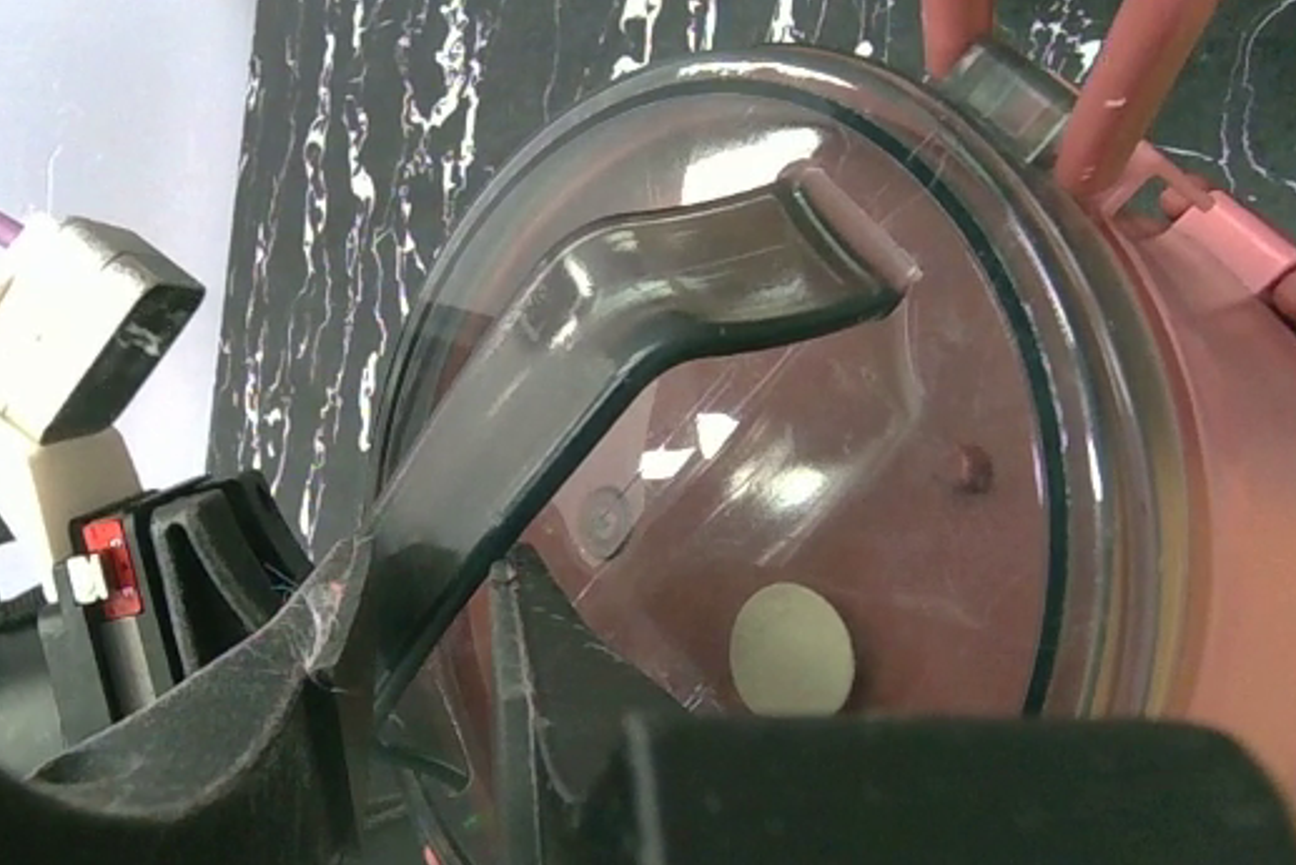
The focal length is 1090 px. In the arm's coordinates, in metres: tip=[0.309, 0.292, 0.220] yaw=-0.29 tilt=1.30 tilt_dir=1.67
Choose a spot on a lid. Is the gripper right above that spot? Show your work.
Lid: pixel (820, 540)
Going straight down, the gripper lands at: (626, 583)
Gap right in the image ~ 0.030 m
Gap up in the image ~ 0.004 m
Image right, in the arm's axes = (cos(yaw), sin(yaw)) = (cos(-0.29), sin(-0.29)) = (0.958, -0.286)
Image up, in the arm's axes = (-sin(yaw), cos(yaw)) = (0.286, 0.958)
Move = gap right * image right + gap up * image up = 0.030 * (0.958, -0.286) + 0.004 * (0.286, 0.958) = (0.030, -0.005) m
New position = tip + move = (0.309, 0.292) + (0.030, -0.005) = (0.339, 0.287) m
Length of the move = sqrt(0.030**2 + (-0.005)**2) = 0.030 m
Lined up (within 0.02 m)? 0.030 >= 0.02, so no
